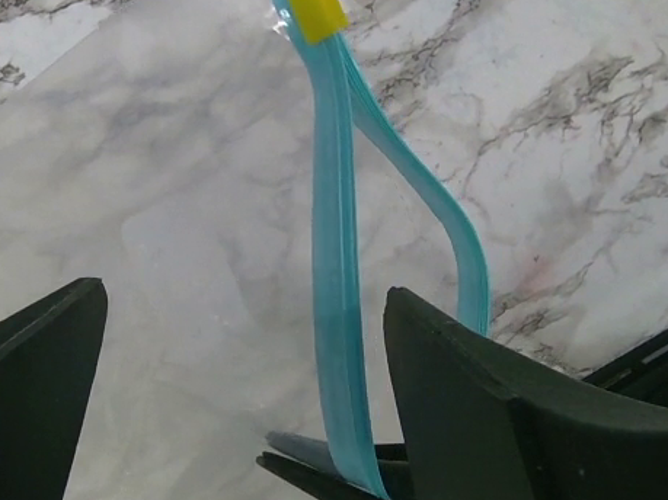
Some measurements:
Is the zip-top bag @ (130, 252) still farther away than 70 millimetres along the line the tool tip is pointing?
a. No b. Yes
b.
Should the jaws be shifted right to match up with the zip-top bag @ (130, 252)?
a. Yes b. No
b.
